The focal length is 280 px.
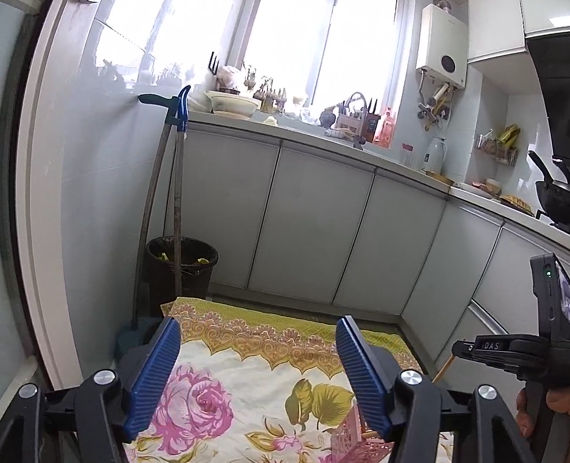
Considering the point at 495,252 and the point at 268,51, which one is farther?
the point at 268,51

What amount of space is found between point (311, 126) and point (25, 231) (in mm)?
1598

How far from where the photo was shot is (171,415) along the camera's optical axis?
337 mm

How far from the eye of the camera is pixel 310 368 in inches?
20.97

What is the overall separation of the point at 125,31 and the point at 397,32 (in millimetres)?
1875

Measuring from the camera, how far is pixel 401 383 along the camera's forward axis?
2.97 inches

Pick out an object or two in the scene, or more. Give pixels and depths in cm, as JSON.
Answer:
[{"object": "floral cloth", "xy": [223, 414], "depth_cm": 37.0}, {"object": "pink basket", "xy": [356, 448], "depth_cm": 29.1}]

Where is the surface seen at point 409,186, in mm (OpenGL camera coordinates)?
(553, 202, -1160)

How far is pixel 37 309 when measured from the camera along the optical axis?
0.204 metres

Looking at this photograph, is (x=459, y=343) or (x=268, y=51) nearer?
(x=459, y=343)

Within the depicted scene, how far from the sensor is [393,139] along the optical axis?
5.371ft

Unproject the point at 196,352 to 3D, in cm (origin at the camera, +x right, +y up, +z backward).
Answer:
(-16.4, -22.8, -48.1)

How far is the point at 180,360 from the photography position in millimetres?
445

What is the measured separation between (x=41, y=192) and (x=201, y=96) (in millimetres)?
1189

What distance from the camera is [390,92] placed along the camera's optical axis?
1628mm

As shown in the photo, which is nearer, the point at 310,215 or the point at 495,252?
the point at 495,252

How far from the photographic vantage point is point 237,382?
1.453 ft

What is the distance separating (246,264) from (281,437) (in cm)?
88.2
